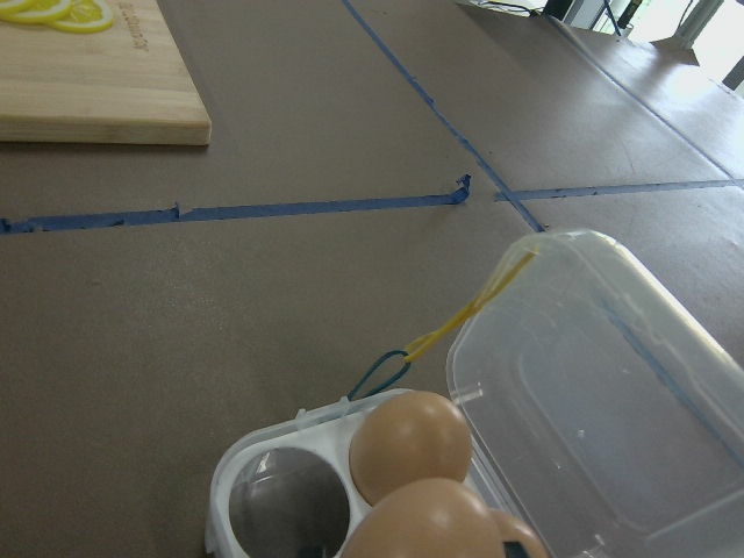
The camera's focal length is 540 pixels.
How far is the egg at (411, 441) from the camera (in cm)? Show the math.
Actual size ≈ 4.5 cm
Edge pixels: (349, 458), (467, 427)
Apparent size = √((467 − 349)² + (458 − 427)²) = 122 px
Depth = focal length × actual size ÷ apparent size = 540 × 4.5 ÷ 122 = 19.9 cm
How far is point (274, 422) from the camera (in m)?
0.237
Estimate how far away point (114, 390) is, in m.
0.222
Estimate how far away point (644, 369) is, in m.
0.170
